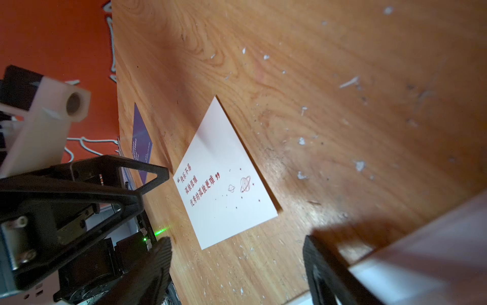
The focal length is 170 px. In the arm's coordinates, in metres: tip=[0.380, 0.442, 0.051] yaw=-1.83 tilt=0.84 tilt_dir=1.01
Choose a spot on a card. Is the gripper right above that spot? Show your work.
Card: at (225, 198)
Where the gripper would land: (274, 221)
Error right in the image: about -0.052 m
Error up in the image: about -0.004 m
Image right, in the arm's axes = (cos(yaw), sin(yaw)) = (cos(-1.83), sin(-1.83)) = (-0.256, -0.967)
Image up, in the arm's axes = (-sin(yaw), cos(yaw)) = (0.967, -0.256)
Move = error right * image right + error up * image up = -0.052 * (-0.256, -0.967) + (-0.004) * (0.967, -0.256) = (0.009, 0.051) m
New position = tip + move = (0.380, 0.442) + (0.009, 0.051) = (0.389, 0.493) m
Length of the move = sqrt(0.009^2 + 0.051^2) = 0.052 m
Lined up (within 0.02 m)? 0.052 >= 0.02, so no
